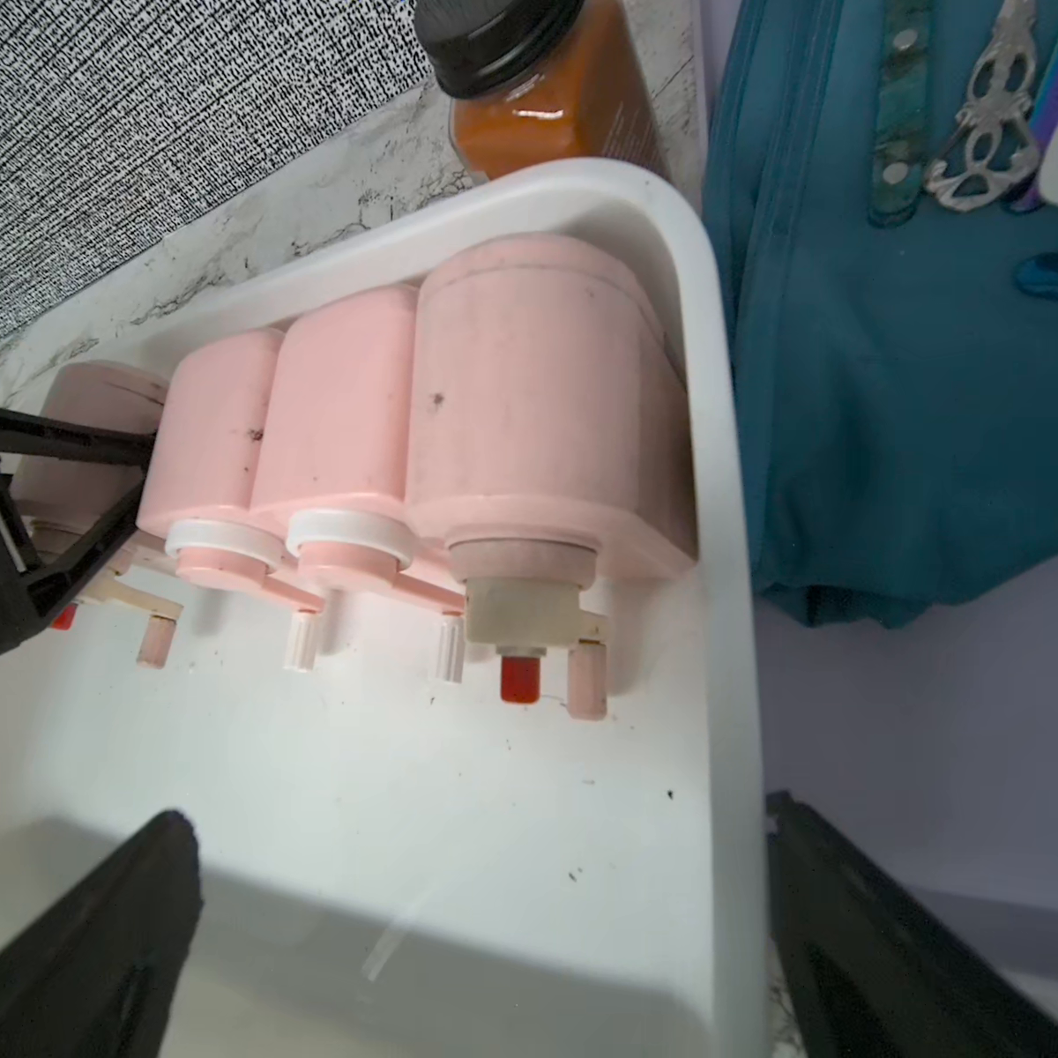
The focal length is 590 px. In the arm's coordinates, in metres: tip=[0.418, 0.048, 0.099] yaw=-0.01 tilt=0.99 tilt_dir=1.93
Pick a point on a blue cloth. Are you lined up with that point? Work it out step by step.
Blue cloth: pixel (961, 424)
Where the gripper would land if it went straight down: (631, 833)
Offset right in the image ≈ 0.090 m
Offset up in the image ≈ 0.079 m
Image right, in the arm's axes = (cos(yaw), sin(yaw)) = (cos(-0.01), sin(-0.01)) = (1.000, -0.010)
Image up, in the arm's axes = (-sin(yaw), cos(yaw)) = (0.010, 1.000)
Move = offset right × image right + offset up × image up = 0.090 × (1.000, -0.010) + 0.079 × (0.010, 1.000) = (0.091, 0.078) m
Target = tip + move = (0.418, 0.048) + (0.091, 0.078) = (0.509, 0.126) m
Length of the move = √(0.091² + 0.078²) = 0.120 m
Lined up (within 0.02 m)? 0.120 ≥ 0.02, so no
